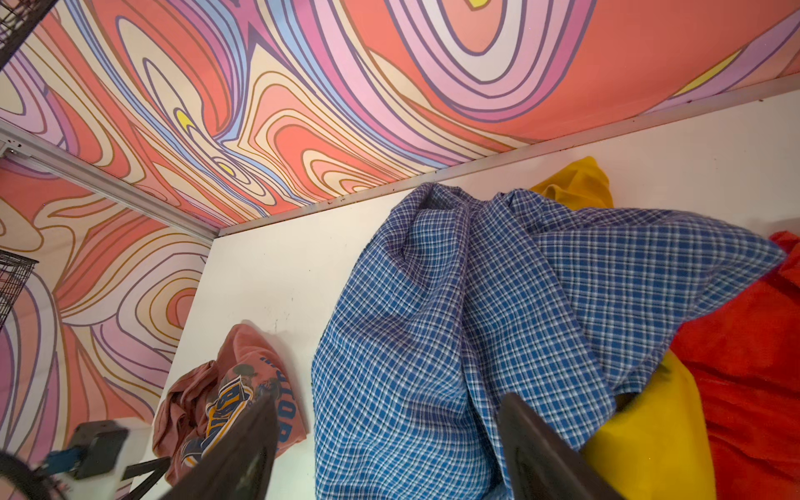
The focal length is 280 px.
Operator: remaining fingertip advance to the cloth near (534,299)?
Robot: 0.090 meters
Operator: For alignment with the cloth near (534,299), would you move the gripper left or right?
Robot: right
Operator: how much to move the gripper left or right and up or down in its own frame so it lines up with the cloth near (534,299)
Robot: right 0.101 meters / down 0.025 meters
